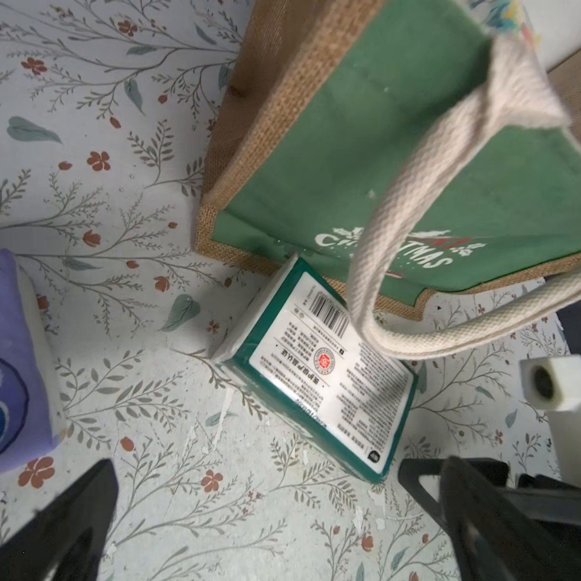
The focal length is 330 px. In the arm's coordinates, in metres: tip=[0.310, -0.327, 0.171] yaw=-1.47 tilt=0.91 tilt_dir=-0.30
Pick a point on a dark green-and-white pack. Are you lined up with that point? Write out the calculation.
Dark green-and-white pack: pixel (321, 373)
Spot straight below the gripper: (176, 441)
Gap right in the image ≈ 0.082 m
Gap up in the image ≈ 0.041 m
Image right, in the arm's axes = (cos(yaw), sin(yaw)) = (cos(-1.47), sin(-1.47)) = (0.101, -0.995)
Image up, in the arm's axes = (-sin(yaw), cos(yaw)) = (0.995, 0.101)
Move = gap right × image right + gap up × image up = 0.082 × (0.101, -0.995) + 0.041 × (0.995, 0.101) = (0.049, -0.077) m
Goal = tip + move = (0.310, -0.327) + (0.049, -0.077) = (0.359, -0.404) m
Distance to move = √(0.049² + (-0.077)²) = 0.091 m
Lined up (within 0.02 m)? 0.091 ≥ 0.02, so no
